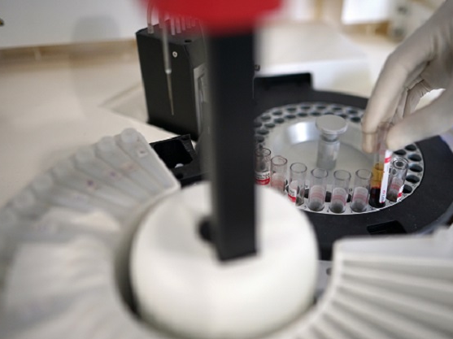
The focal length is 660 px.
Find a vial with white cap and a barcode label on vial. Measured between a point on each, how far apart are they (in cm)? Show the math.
Vial with white cap: at (329, 140), depth ~ 56.0 cm
Barcode label on vial: at (385, 176), depth ~ 50.6 cm
Difference across the image ~ 5.0 cm
Depth difference = 56.0 - 50.6 = 5.4 cm
Distance = sqrt(difference across the image**2 + depth difference**2) = sqrt(5.0**2 + 5.4**2) = 7.4 cm
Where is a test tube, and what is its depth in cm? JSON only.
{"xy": [380, 168], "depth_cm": 52.2}
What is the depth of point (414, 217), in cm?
49.5
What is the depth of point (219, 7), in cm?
28.7
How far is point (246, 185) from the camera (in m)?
0.328
